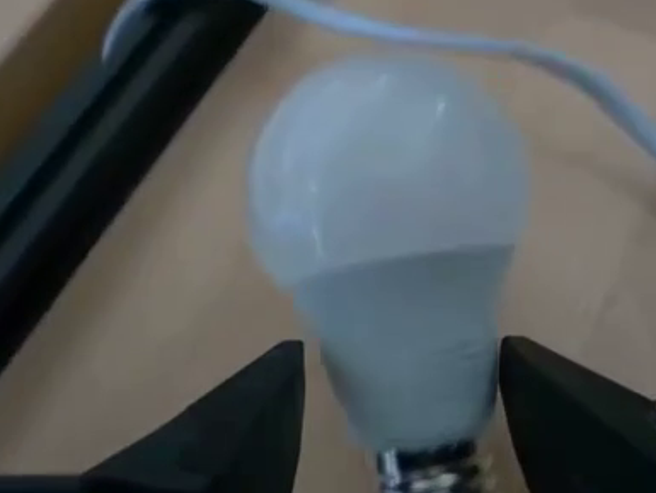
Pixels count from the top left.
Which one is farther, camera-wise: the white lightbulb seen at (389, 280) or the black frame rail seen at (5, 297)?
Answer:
black frame rail
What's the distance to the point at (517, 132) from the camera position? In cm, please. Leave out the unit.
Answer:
15.0
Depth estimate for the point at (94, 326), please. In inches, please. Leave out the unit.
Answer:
5.7
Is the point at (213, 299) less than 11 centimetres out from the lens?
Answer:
No.
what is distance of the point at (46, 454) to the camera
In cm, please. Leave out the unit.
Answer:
13.5
